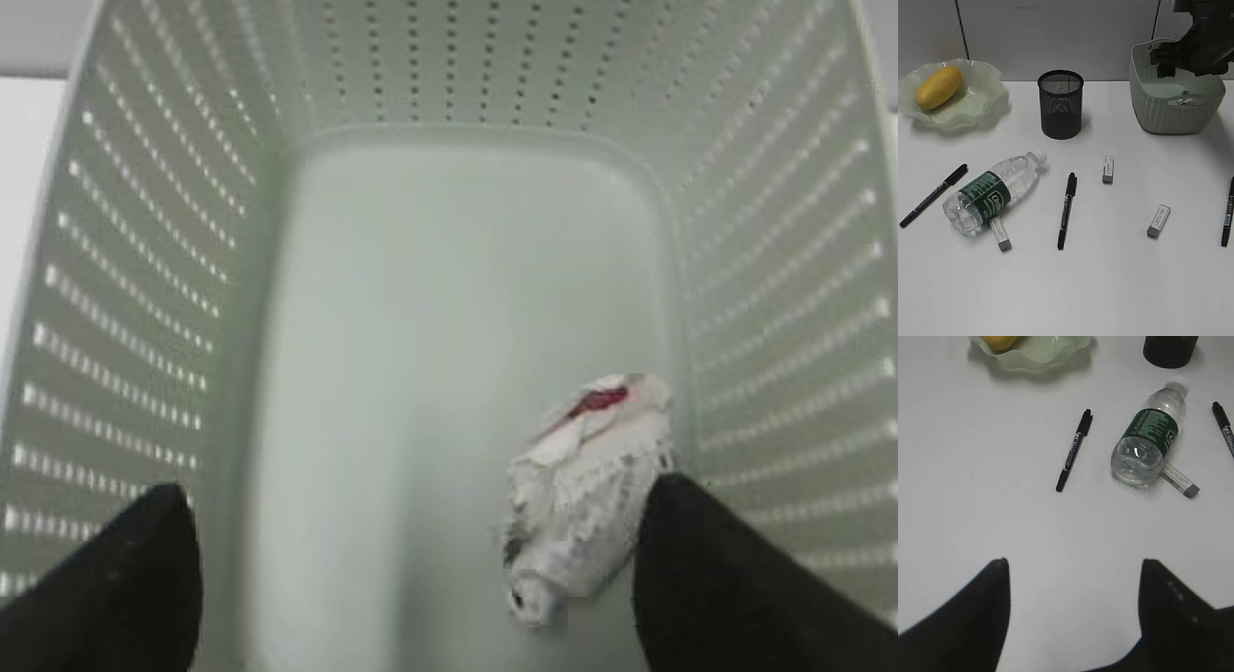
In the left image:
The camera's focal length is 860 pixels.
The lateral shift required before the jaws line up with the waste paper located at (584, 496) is 42 mm to the right.
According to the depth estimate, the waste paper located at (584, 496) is 217 mm from the camera.
